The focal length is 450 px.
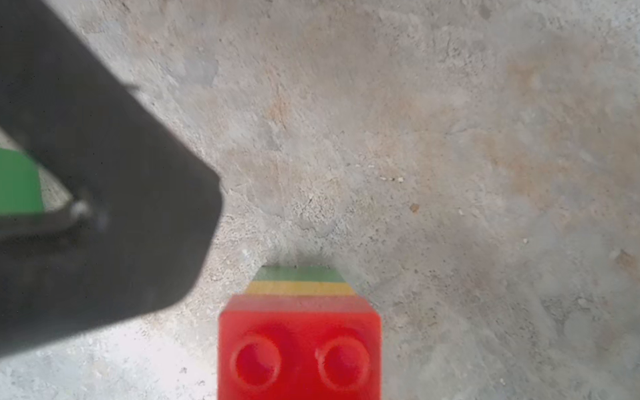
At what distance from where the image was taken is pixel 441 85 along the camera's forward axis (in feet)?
0.628

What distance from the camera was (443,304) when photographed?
0.190 metres

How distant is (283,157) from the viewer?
188 mm

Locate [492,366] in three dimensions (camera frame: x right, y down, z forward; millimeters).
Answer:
(70, 64, 191)

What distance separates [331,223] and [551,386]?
109mm

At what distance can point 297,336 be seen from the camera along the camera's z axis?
8.2 cm

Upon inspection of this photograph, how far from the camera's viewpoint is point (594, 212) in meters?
0.194

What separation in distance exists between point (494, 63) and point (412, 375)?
126 mm

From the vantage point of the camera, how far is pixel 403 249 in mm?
189

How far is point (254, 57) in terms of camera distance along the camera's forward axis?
18.8 cm

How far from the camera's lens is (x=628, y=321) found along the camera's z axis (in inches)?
7.64

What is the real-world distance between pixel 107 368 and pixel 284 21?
0.505 feet

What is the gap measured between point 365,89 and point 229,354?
133mm

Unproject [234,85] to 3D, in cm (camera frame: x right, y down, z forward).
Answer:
(-3.7, -4.5, 18.7)

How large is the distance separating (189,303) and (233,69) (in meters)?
0.093

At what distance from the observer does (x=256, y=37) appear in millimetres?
188

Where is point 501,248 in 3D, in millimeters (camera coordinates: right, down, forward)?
(74, 18, 192)

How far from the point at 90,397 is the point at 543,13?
0.241 meters
